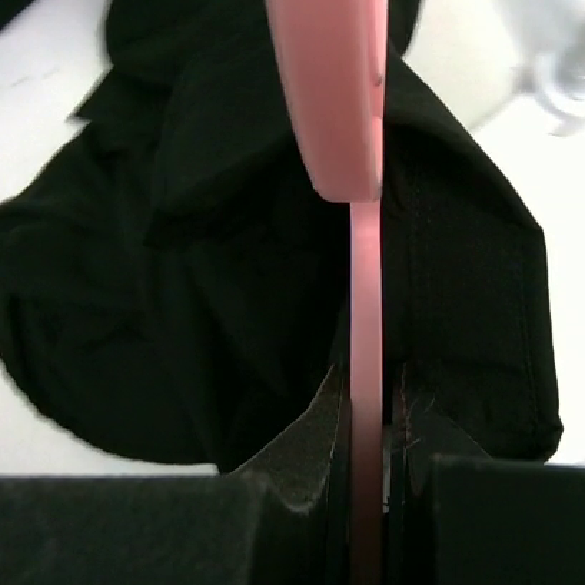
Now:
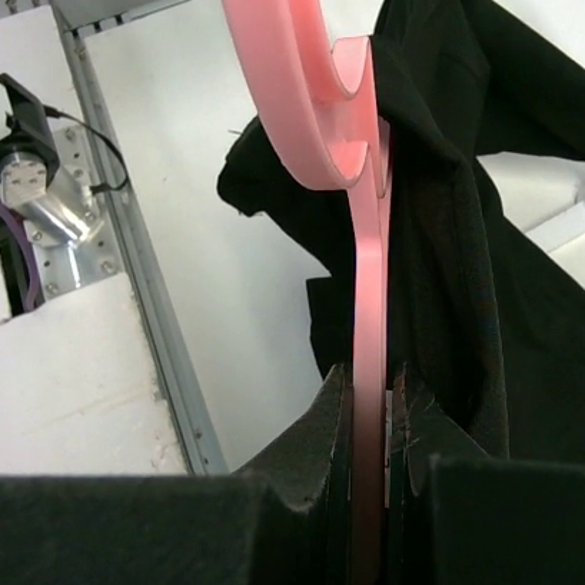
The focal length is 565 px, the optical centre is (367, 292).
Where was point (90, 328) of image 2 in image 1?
out of view
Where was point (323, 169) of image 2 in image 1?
moved
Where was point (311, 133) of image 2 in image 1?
moved
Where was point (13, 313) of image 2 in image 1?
out of view
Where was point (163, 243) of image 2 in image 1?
out of view
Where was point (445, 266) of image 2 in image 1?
moved
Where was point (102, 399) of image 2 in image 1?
out of view
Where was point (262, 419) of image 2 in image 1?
hidden
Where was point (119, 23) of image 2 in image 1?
out of view
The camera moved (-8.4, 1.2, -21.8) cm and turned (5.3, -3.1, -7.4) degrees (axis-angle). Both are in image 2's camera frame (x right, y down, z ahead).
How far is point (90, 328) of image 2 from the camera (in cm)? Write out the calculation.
Same point in image 1: out of view, so can't triangulate
Depth ≈ 57.7 cm
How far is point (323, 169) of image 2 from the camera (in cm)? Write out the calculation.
Same point in image 1: it moved, so can't triangulate
Depth ≈ 8.0 cm
